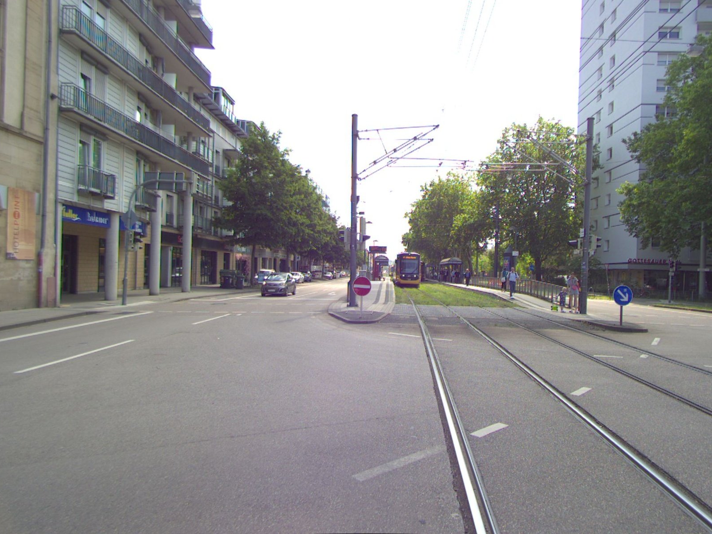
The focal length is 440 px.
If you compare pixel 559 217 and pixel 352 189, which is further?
pixel 559 217

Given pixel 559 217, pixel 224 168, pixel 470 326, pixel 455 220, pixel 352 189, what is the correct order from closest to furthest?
pixel 470 326 < pixel 352 189 < pixel 224 168 < pixel 559 217 < pixel 455 220

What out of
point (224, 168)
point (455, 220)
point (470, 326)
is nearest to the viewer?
point (470, 326)

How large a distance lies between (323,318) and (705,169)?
33.5m

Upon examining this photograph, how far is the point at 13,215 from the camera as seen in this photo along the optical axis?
14.6 metres

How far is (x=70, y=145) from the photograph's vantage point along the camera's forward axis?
17456 millimetres

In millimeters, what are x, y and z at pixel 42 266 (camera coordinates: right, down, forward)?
(-11110, -1, 15913)

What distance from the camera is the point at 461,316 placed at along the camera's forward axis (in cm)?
1477

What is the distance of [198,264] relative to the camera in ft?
126

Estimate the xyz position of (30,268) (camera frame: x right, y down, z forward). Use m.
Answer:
(-11.14, 0.04, 15.36)

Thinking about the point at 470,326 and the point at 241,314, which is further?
the point at 241,314

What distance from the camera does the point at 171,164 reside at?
24452mm

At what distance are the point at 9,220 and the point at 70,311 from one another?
3297mm

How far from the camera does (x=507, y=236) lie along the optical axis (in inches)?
2183

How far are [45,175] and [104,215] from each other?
4.27 m

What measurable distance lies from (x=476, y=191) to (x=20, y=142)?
195 feet

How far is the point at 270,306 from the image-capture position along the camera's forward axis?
18107 millimetres

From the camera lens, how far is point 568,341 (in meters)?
9.75

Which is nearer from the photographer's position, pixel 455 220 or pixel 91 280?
pixel 91 280

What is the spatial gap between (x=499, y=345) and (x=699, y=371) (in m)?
3.34

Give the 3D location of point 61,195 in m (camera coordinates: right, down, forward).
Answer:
(-11.19, -2.61, 17.07)

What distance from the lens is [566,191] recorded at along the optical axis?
176ft

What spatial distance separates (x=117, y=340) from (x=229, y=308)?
781cm
